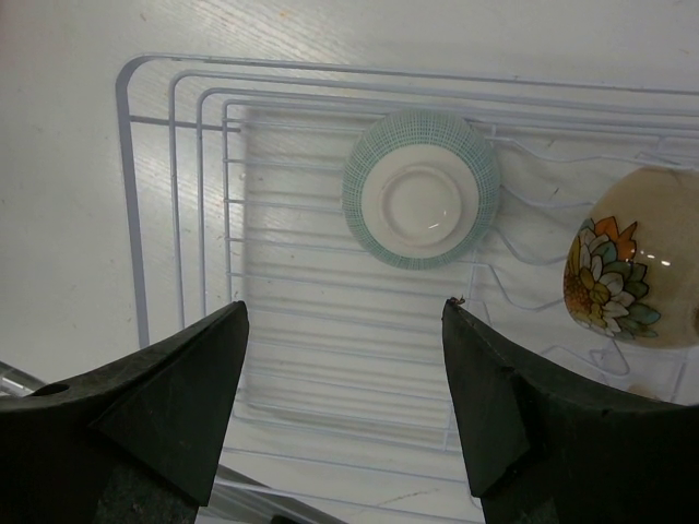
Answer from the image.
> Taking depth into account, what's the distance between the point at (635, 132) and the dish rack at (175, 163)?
13.6 inches
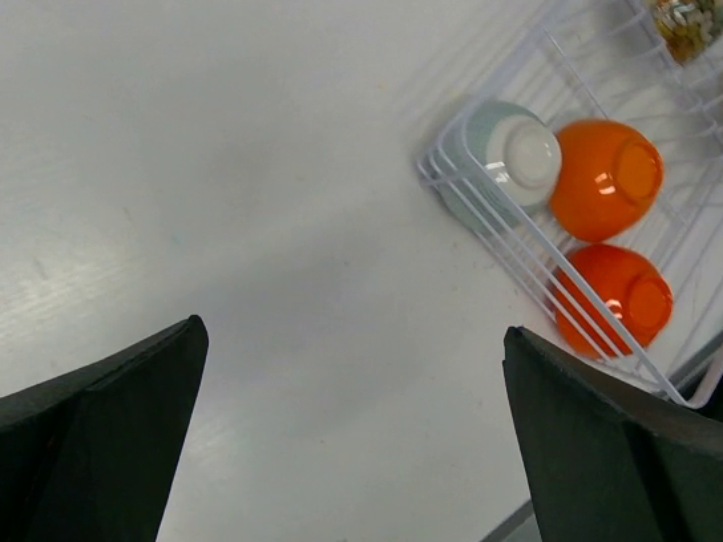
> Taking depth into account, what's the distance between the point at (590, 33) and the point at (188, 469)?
21.6 inches
